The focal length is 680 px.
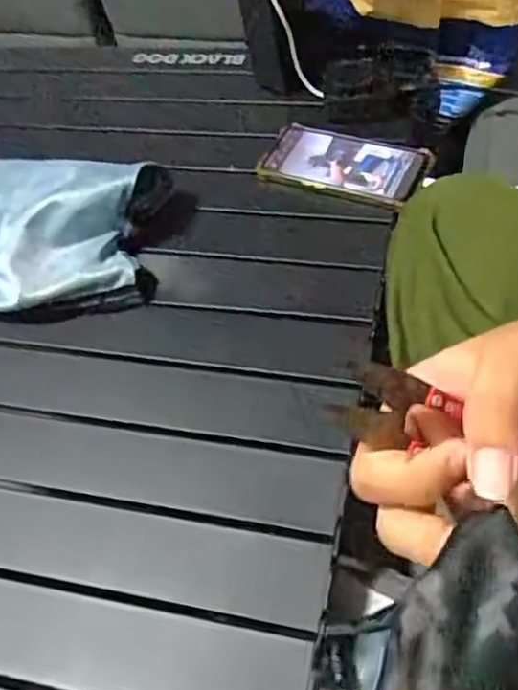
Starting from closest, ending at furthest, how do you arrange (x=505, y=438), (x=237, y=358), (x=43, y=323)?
(x=505, y=438)
(x=237, y=358)
(x=43, y=323)

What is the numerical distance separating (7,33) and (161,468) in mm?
1168

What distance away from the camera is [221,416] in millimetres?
537

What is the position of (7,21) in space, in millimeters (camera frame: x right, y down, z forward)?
(-509, -659, 1355)

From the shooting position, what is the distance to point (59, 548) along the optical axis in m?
0.504

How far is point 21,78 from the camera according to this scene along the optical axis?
86.3 cm

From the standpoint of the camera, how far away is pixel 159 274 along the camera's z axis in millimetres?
631

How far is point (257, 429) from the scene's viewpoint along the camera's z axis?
0.524 metres

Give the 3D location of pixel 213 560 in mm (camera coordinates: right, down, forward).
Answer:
(-29, 140, 480)

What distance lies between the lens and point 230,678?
43.2 centimetres

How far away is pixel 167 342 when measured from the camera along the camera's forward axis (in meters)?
0.586

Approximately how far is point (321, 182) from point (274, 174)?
0.051m

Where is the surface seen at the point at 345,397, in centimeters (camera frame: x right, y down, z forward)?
(6.6, 3.8, 52.3)

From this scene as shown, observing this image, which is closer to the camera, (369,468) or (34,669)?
(369,468)

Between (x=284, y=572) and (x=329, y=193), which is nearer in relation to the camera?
(x=284, y=572)

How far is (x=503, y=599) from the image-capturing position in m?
0.196

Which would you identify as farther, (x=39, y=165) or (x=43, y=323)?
(x=39, y=165)

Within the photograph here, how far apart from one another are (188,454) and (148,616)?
0.358 feet

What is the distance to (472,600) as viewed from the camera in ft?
0.638

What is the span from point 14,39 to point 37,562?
1171 millimetres

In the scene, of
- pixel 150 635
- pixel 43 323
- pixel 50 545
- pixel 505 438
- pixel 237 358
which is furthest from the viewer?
pixel 43 323

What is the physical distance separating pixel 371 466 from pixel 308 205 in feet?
1.492

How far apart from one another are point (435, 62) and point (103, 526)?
1.994 feet
